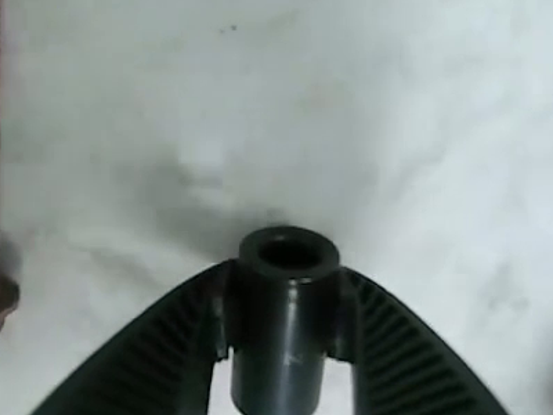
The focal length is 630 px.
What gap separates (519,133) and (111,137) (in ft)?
0.274

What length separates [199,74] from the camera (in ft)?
0.395

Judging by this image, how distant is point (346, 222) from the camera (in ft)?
0.437

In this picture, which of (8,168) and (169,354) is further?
(8,168)

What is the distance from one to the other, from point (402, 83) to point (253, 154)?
33 mm

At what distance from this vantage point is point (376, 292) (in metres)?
0.118

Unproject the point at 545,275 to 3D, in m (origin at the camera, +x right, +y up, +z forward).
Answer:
(0.060, -0.015, 0.140)

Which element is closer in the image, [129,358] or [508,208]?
[129,358]

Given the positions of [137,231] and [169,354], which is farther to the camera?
[137,231]

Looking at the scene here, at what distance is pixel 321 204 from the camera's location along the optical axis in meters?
0.131

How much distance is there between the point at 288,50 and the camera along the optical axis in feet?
0.386

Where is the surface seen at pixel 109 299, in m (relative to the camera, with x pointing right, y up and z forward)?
(-0.038, -0.021, 0.144)

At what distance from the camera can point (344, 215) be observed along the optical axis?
13.2cm

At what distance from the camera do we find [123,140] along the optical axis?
12.8 centimetres

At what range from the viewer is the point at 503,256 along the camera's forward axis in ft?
0.460

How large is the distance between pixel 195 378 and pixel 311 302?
0.025 metres

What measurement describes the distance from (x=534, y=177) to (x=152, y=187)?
0.265ft

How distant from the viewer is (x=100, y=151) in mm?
129

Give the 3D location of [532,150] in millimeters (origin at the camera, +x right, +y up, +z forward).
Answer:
(53, 12, 129)

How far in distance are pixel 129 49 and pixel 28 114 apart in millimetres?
26

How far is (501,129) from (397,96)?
0.024 meters
